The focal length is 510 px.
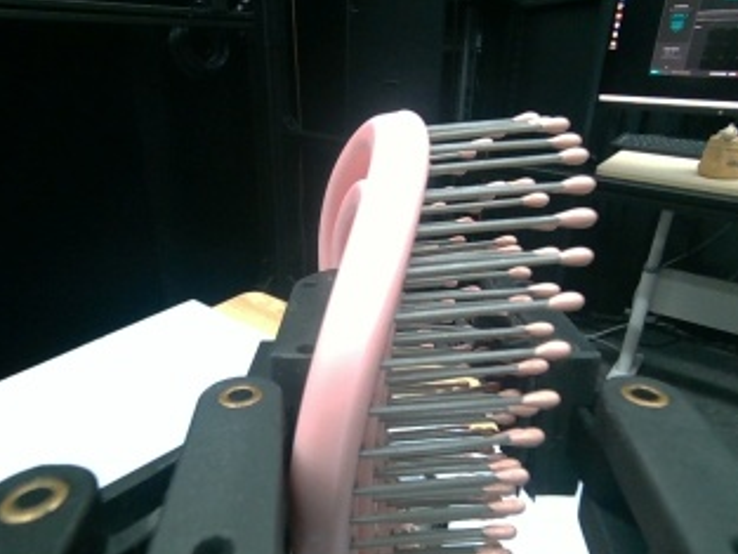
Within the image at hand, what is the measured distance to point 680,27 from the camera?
127.9 centimetres

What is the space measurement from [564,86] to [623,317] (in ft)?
2.902

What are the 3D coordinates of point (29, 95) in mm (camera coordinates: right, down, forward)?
(-700, -374, 1045)

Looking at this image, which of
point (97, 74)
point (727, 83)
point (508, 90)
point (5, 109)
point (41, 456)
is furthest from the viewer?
point (508, 90)

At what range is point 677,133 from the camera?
1.388 metres

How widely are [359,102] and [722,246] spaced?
45.65 inches

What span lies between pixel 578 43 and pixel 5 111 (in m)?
1.512

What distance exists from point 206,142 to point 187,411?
1.083 meters

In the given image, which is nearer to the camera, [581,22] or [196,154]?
[196,154]

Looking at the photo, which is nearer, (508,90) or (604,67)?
(604,67)

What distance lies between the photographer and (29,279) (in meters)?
1.140

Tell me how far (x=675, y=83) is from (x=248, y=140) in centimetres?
116.8

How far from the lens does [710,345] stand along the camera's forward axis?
187.8 centimetres

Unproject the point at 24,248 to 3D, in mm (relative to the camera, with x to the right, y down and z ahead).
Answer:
(-758, -62, 1118)

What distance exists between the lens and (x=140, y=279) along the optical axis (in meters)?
1.357

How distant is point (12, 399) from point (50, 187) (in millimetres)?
811

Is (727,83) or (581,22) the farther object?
(581,22)

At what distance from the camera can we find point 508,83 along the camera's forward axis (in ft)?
6.095

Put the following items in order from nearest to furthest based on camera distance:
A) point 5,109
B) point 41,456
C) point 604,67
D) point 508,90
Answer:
point 41,456
point 5,109
point 604,67
point 508,90

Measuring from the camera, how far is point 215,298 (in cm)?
156.6

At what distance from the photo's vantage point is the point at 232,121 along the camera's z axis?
4.720ft

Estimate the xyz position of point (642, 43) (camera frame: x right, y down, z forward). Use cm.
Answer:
(71.6, -61.1, 133.7)

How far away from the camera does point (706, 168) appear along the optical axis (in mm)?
1054
